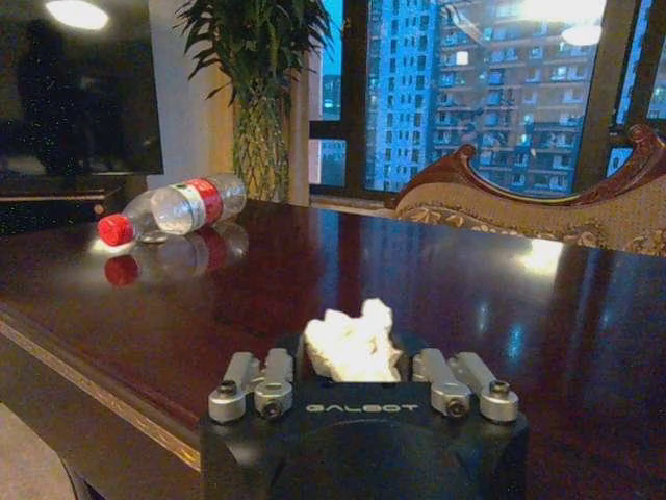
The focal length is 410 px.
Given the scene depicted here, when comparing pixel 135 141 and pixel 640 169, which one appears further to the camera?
pixel 135 141

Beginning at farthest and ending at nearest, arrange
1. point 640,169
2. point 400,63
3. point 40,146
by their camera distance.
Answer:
point 400,63 → point 40,146 → point 640,169

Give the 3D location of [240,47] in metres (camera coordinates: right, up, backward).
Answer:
(-0.383, 0.891, -1.765)

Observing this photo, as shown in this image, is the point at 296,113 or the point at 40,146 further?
the point at 296,113

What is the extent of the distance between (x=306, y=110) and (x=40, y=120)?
1.400 m

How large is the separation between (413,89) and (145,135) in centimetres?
152.9

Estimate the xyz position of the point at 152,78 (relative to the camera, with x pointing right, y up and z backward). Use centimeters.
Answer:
(-87.6, 86.0, -200.8)

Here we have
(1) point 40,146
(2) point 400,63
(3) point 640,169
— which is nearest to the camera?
(3) point 640,169

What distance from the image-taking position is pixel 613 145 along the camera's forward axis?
6.417 feet

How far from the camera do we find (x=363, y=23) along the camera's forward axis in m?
2.451

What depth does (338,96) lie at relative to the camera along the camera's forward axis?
2.663 metres

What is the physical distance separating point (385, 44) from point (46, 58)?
176.7 cm

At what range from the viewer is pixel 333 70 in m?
2.633

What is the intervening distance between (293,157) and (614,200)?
5.766 feet

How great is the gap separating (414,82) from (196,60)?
131.2cm

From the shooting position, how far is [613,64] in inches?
74.22

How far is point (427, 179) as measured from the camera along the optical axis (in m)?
1.694

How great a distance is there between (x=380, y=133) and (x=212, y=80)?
1116 millimetres

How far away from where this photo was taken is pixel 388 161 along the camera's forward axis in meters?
2.609

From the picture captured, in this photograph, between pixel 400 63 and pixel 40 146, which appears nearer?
pixel 40 146

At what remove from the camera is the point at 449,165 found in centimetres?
164.3

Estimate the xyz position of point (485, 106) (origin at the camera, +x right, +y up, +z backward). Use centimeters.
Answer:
(86.2, 79.9, -223.4)

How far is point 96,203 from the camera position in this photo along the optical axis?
1.987m
